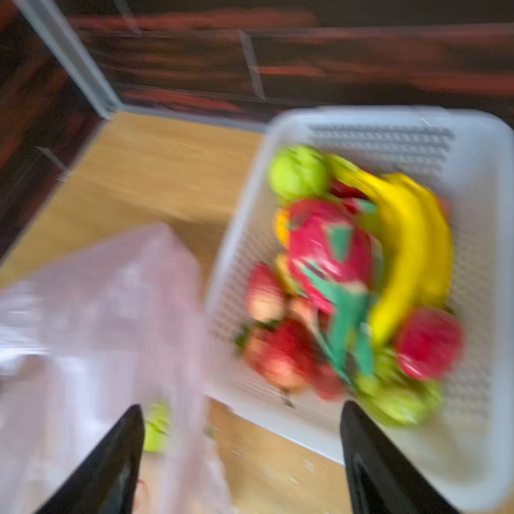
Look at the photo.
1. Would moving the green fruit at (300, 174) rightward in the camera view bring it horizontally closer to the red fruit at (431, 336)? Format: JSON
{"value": "yes"}
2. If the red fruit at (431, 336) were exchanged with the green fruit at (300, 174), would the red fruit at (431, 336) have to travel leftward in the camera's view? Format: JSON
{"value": "yes"}
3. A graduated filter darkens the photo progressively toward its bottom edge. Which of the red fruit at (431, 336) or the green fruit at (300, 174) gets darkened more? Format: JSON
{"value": "the red fruit"}
